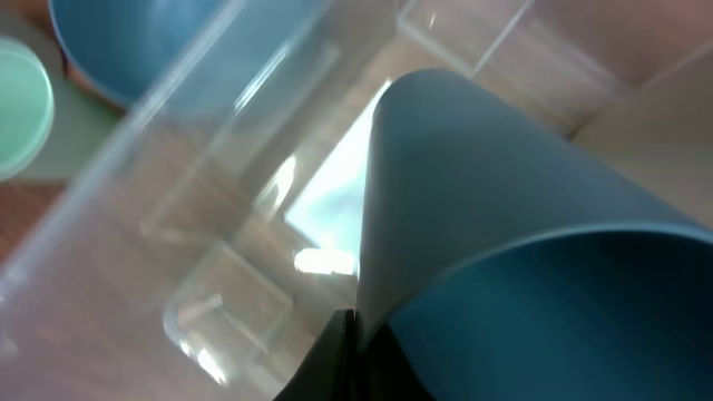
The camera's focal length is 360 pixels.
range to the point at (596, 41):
258 mm.
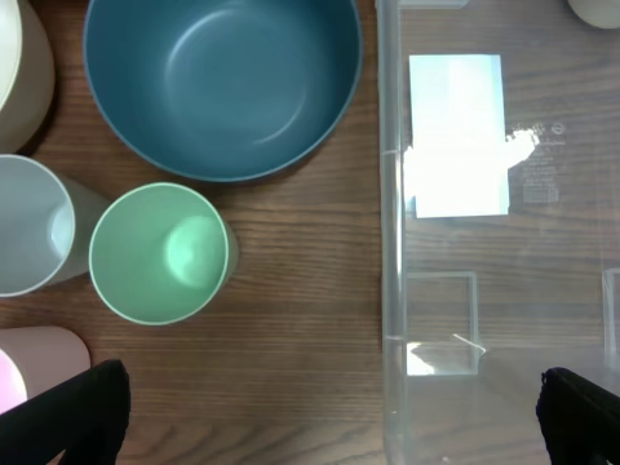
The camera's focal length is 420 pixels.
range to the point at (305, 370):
312 mm.
